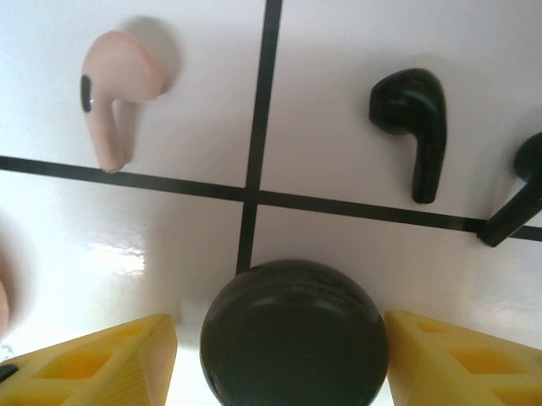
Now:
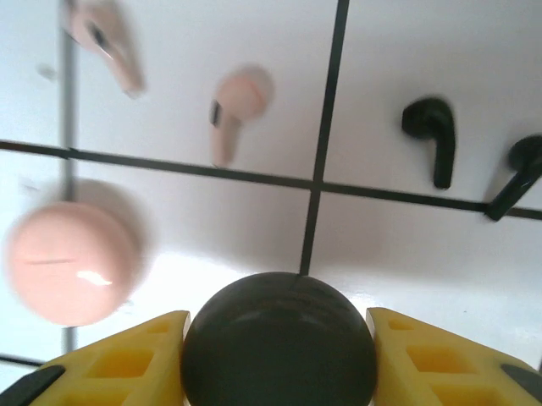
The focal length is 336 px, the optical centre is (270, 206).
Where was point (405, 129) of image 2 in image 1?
[373, 120]
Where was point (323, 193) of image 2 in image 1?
[260, 206]
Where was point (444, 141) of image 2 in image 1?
[429, 139]
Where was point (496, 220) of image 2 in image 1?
[494, 245]
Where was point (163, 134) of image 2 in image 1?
[26, 120]
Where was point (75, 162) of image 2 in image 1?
out of view
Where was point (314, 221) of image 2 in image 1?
[249, 243]
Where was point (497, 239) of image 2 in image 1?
[491, 267]
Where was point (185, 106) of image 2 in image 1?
[53, 79]
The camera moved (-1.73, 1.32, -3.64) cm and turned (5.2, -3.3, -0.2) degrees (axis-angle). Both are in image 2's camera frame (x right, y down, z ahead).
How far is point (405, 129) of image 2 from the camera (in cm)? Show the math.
Same point in image 1: (373, 120)
Lens distortion: small
Corrected for the turn = (373, 120) rotated by (-5.2, 3.3, 0.2) degrees = (393, 151)
Parallax in y = 151 - 129 = 22 px
Pixels from centre = 151 - 206 = -55 px
Depth = (focal length * move down - pixels from centre * move ahead) / parallax = (336 * 1.32 - (-55) * (-3.64)) / 22 = (443.52 - 200.2) / 22 = 243.32 / 22 = 11.1 cm
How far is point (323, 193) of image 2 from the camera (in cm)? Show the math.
Same point in image 1: (260, 206)
Lens distortion: small
Corrected for the turn = (260, 206) rotated by (-5.2, 3.3, 0.2) degrees = (279, 237)
Parallax in x = 279 - 323 = -44 px
Pixels from centre = 279 - 270 = 9 px
Depth = (focal length * move right - pixels from centre * move ahead) / parallax = (336 * (-1.73) - 9 * (-3.64)) / (-44) = (-581.28 - (-32.76)) / (-44) = -548.52 / (-44) = 12.5 cm
